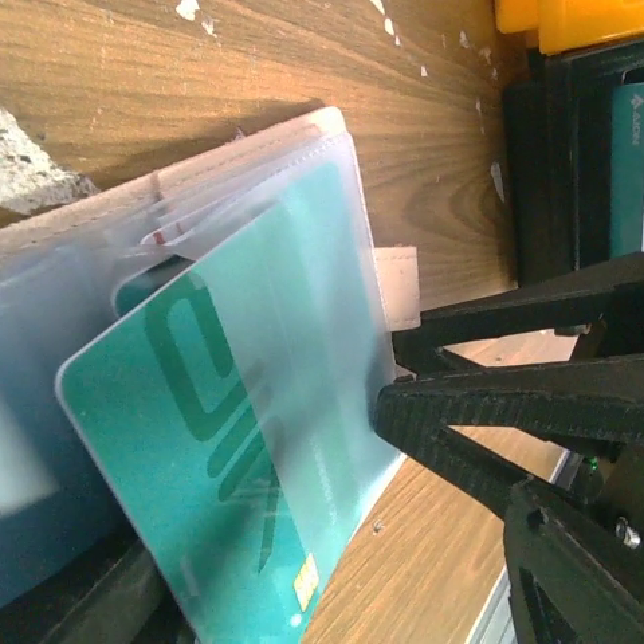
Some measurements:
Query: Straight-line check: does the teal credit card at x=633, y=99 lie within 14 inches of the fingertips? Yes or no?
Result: Yes.
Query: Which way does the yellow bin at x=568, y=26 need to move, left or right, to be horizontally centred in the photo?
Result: Left.
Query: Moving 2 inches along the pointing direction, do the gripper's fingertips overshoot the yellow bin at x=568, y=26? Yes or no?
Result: No.
